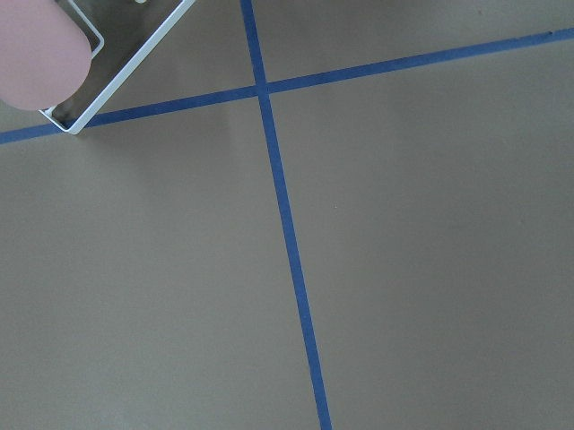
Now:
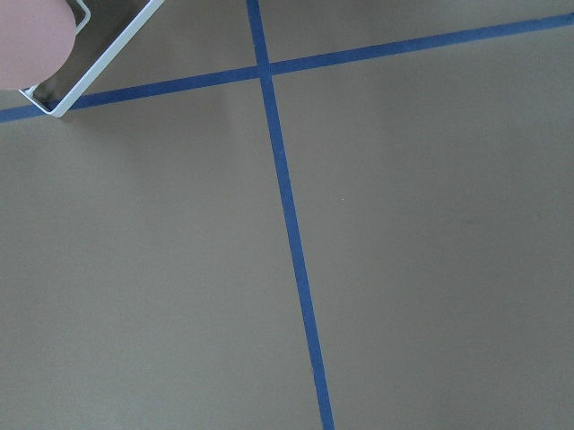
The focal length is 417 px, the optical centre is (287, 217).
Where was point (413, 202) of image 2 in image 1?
[403, 210]
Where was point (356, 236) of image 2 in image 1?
[349, 242]
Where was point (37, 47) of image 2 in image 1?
[57, 73]
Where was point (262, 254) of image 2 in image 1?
[261, 259]
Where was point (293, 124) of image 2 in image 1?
[289, 138]
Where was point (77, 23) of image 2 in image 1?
[92, 49]
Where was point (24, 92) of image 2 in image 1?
[44, 112]
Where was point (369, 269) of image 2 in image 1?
[362, 273]
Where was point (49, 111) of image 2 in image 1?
[66, 129]
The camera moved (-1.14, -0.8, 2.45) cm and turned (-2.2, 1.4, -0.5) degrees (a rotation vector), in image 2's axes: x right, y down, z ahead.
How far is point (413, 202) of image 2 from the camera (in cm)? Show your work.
Same point in image 1: (403, 210)
Lens distortion: small
With the camera's turn undone = (403, 210) rotated by (2.2, -1.4, 0.5) degrees = (392, 195)
Disparity in x = 392 - 413 = -21 px
Pixels from centre = 392 - 287 = 105 px
Depth = (focal length · move right - pixels from centre · move ahead) / disparity = (417 · (-1.14) - 105 · 2.45) / (-21) = (-475.38 - 257.25) / (-21) = -732.63 / (-21) = 34.9 cm
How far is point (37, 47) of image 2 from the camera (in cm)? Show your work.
Same point in image 1: (57, 73)
Lens distortion: small
With the camera's turn undone = (57, 73) rotated by (2.2, -1.4, 0.5) degrees = (41, 51)
Disparity in x = 41 - 37 = 4 px, too small to triangulate
Depth by eye ≈ 25.2 cm
